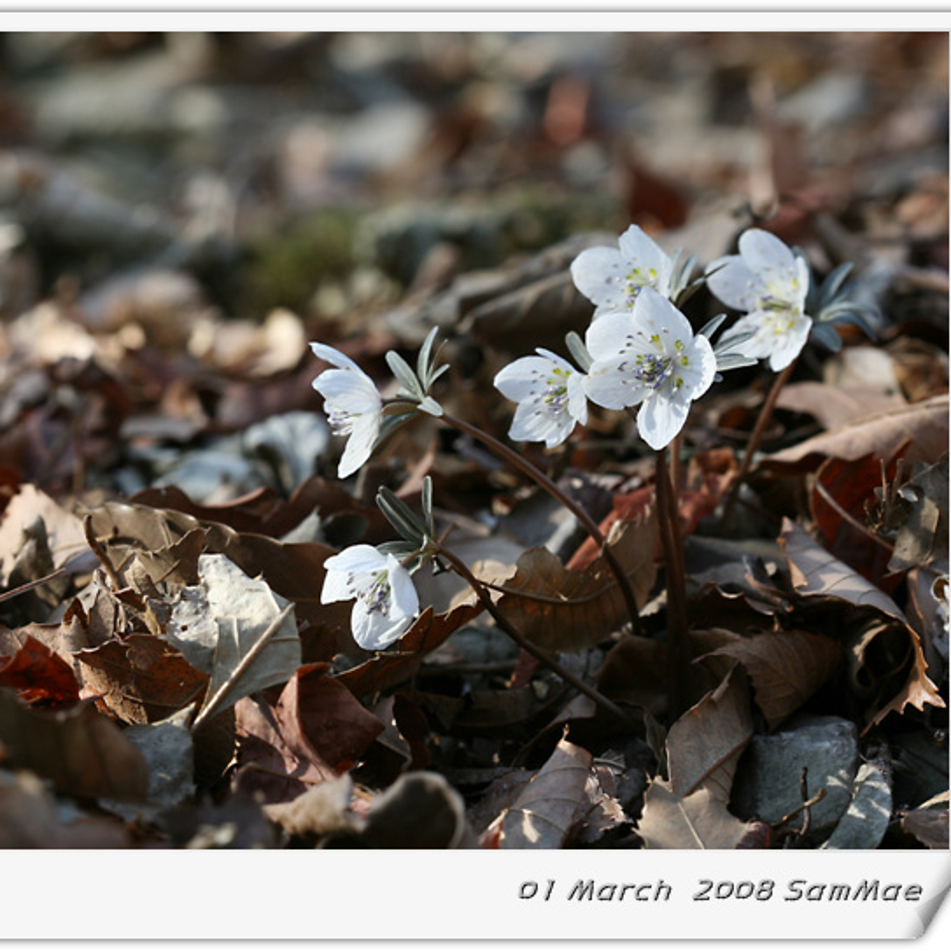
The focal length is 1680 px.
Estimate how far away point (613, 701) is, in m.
0.29
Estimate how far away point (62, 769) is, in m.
0.23
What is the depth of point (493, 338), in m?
0.37
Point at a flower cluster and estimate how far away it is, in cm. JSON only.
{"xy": [557, 389], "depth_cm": 25.7}
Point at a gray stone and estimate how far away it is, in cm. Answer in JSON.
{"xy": [785, 771], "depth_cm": 27.4}
